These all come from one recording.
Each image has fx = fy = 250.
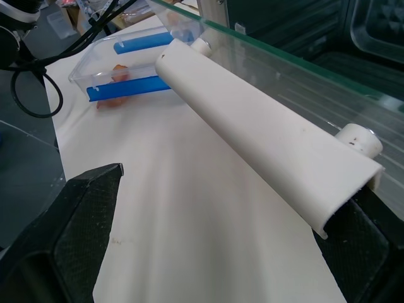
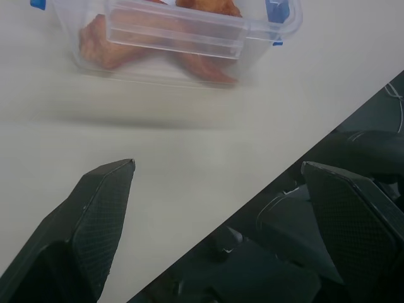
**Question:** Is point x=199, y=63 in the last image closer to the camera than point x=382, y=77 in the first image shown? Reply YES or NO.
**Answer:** YES

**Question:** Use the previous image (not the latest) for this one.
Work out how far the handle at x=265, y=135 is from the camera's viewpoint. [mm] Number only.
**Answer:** 85

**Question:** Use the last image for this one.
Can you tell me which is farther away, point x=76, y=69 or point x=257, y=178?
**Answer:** point x=257, y=178

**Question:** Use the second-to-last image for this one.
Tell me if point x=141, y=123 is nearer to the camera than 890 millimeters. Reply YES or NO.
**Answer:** YES

